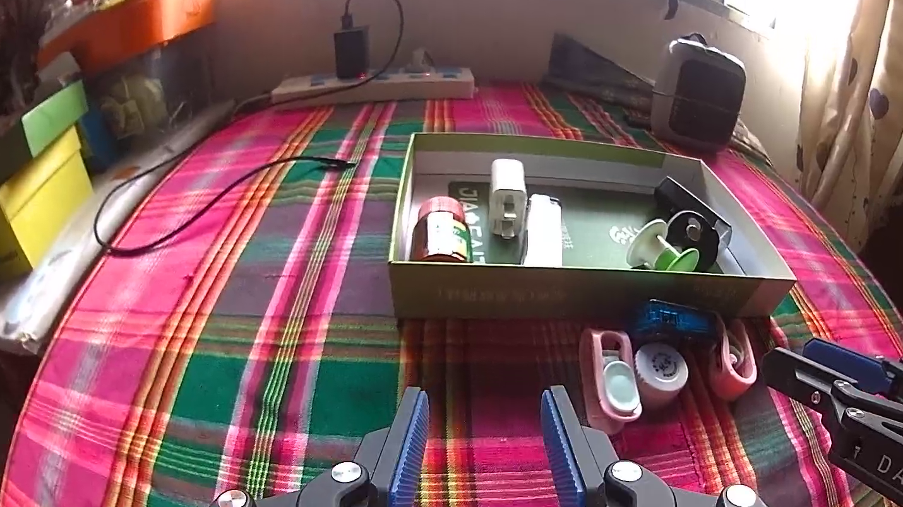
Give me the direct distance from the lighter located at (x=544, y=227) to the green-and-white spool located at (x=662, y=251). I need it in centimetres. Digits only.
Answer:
7.1
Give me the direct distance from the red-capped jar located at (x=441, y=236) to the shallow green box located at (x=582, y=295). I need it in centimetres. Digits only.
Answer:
7.1
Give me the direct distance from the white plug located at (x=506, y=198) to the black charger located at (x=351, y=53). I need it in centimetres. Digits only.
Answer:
34.2
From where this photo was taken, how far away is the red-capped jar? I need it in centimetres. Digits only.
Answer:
17.8
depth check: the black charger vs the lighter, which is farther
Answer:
black charger
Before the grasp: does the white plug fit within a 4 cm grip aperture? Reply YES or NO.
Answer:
YES
